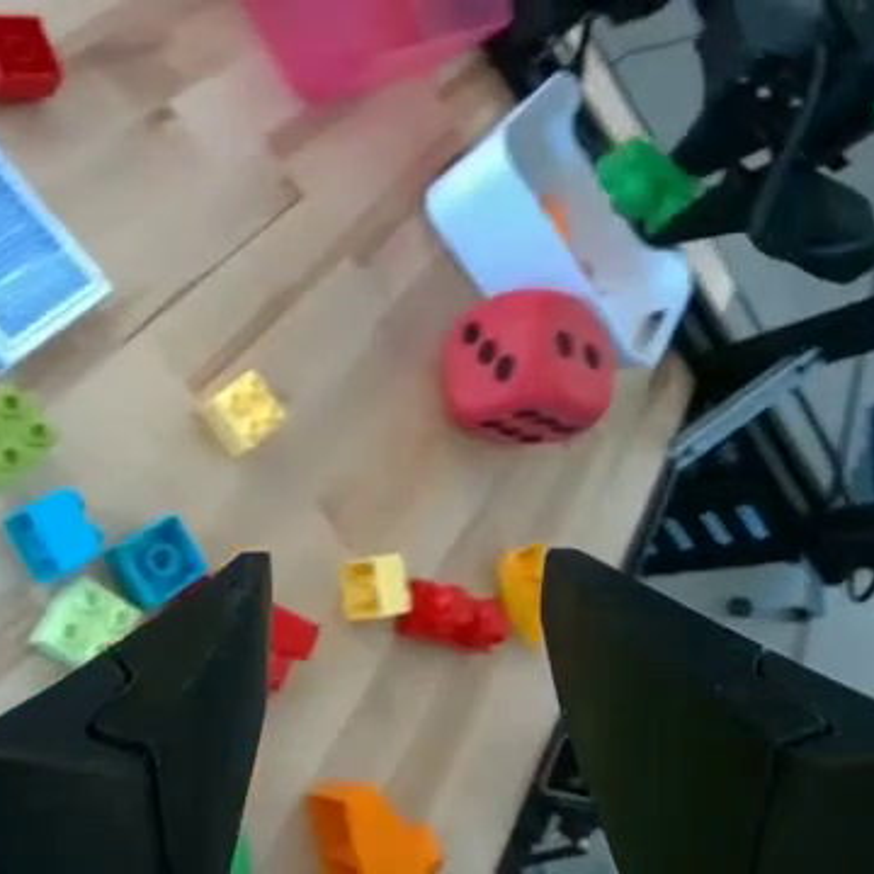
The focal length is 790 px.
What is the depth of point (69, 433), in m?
0.361
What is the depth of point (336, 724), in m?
0.413
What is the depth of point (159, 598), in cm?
34.9
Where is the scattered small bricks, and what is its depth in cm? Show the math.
Location: (159, 559)
Edge pixels: (118, 588), (195, 537)
Apparent size = sqrt((195 - 118)**2 + (588 - 537)**2) = 92 px
Real size ~ 4.0 cm
Depth = focal length * real size / apparent size = 790 * 4.0 / 92 = 34.3 cm
